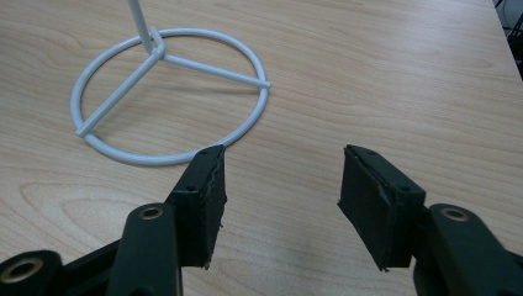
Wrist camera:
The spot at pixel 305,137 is 0.0 cm above the tabletop.
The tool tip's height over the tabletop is 4.1 cm.
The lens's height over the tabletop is 13.6 cm.
